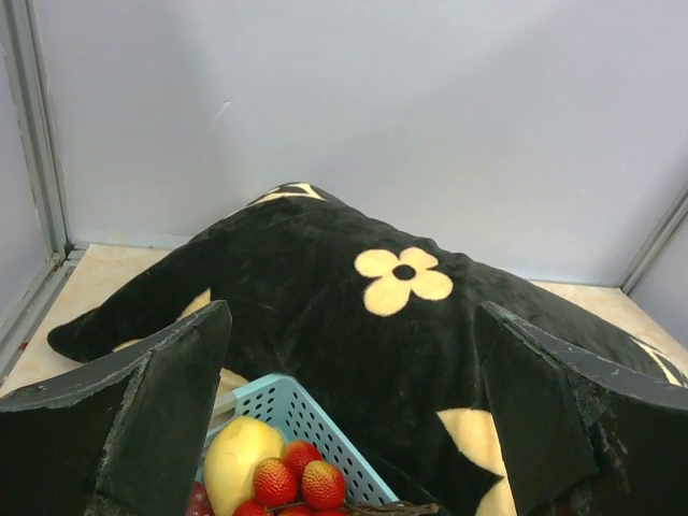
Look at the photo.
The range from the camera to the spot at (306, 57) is 62 centimeters.
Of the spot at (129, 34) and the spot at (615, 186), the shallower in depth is the spot at (129, 34).
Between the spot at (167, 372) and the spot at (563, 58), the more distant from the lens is the spot at (563, 58).
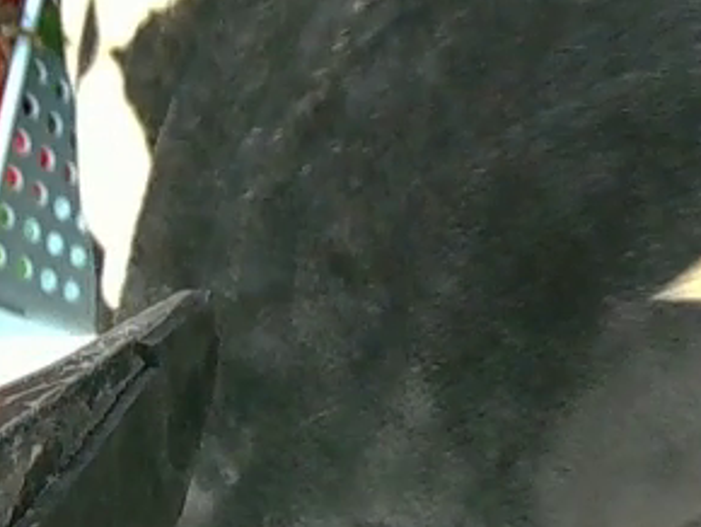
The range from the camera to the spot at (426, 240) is 20 centimeters.
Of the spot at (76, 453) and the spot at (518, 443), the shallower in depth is the spot at (76, 453).
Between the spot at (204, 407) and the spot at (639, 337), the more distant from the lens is the spot at (639, 337).
